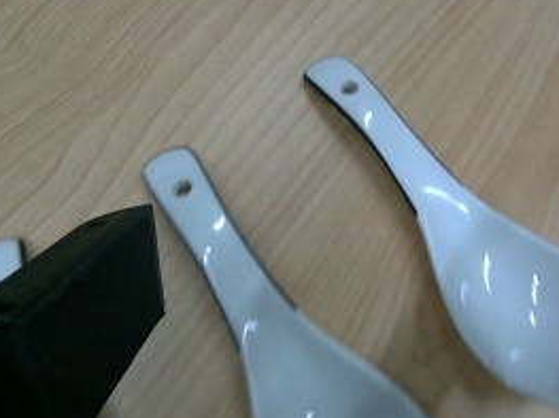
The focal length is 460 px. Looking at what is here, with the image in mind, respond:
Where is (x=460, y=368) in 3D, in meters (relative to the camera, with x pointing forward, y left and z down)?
(0.129, -0.053, 0.047)

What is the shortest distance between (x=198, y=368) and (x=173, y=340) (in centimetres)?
1.1

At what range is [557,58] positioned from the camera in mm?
166

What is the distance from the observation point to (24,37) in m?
0.180

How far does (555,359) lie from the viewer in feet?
0.373

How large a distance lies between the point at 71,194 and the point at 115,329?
0.297 ft

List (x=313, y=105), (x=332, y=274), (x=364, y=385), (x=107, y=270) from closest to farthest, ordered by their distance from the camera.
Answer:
1. (x=107, y=270)
2. (x=364, y=385)
3. (x=332, y=274)
4. (x=313, y=105)

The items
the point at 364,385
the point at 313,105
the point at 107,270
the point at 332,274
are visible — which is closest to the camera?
the point at 107,270

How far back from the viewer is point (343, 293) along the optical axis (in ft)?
0.455

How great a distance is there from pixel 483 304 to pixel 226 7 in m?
0.142

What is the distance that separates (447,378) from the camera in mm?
128

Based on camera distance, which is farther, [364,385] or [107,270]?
[364,385]

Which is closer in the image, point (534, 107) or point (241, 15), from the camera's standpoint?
point (534, 107)

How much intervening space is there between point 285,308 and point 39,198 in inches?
3.46

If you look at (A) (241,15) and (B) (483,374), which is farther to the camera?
(A) (241,15)

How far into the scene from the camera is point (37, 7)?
18.5cm

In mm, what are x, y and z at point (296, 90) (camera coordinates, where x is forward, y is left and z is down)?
(166, -7, -43)

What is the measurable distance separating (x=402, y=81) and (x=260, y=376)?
11.2 centimetres

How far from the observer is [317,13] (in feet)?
0.586

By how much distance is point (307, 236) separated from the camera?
146 mm

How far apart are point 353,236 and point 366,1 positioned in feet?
0.324

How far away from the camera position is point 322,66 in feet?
0.535

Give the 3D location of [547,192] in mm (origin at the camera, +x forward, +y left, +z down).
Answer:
(147, -91, -6)
